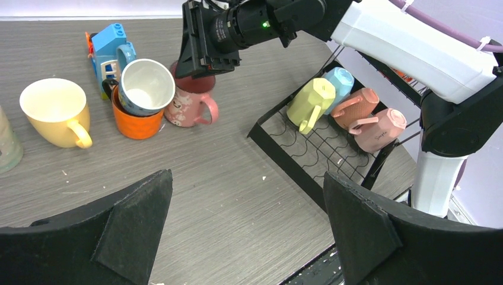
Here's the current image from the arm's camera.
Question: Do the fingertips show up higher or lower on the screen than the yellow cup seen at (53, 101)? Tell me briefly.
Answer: The fingertips are lower in the photo.

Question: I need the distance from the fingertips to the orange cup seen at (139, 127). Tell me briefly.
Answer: 14.6 inches.

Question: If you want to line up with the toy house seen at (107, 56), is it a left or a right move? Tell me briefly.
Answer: The answer is left.

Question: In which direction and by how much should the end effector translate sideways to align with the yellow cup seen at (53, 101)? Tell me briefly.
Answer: It's 11.8 inches to the left.

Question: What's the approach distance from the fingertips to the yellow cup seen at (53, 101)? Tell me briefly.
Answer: 8.5 inches ahead.

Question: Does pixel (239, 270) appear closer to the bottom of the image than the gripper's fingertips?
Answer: Yes.

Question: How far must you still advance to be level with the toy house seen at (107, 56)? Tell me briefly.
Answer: Something like 12.2 inches.

